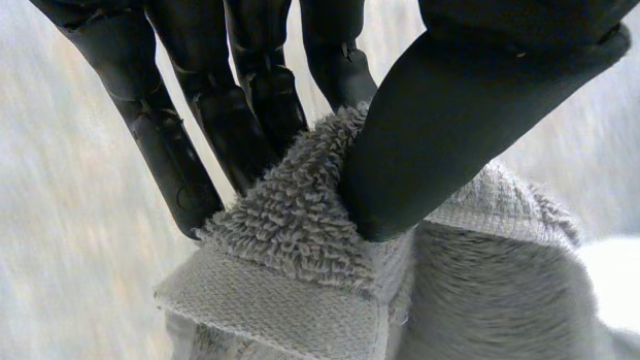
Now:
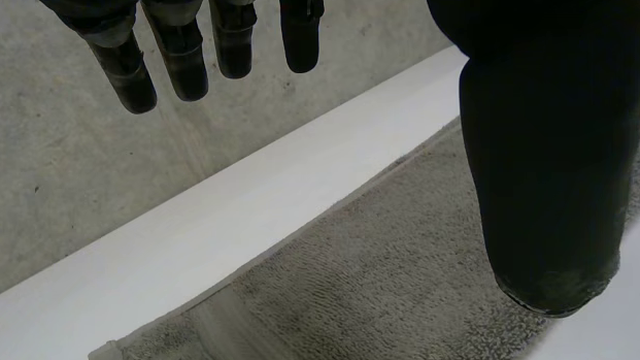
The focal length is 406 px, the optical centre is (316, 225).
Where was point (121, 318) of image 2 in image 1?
out of view
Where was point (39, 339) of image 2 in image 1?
out of view
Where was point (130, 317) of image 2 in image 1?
out of view
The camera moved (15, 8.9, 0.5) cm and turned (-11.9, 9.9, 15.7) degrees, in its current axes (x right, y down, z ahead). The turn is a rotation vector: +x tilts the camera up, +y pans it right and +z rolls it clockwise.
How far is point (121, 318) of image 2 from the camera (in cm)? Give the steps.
Match in image 1: out of view, so can't triangulate
Depth by eye ≈ 40.2 cm
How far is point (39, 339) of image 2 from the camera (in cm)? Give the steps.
Match in image 1: out of view, so can't triangulate
Depth by eye ≈ 41.6 cm
